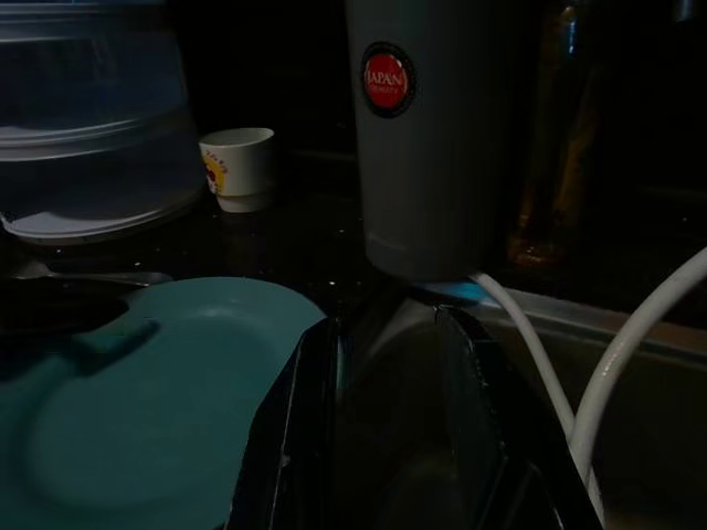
Find the distance between pixel <123, 481> and the camera.
0.209 m.
Estimate how far from the lens pixel <59, 434> is.
0.234 m.
Tell me the distance from the viewpoint to pixel <610, 362>.
0.216 m.
What is the depth value of pixel <451, 205>?
0.327 m.
Okay, pixel <293, 369> versus pixel <399, 33>: which one's closer to the camera?
Pixel <293, 369>.
Depth reading at pixel <576, 352>?
0.328 m.
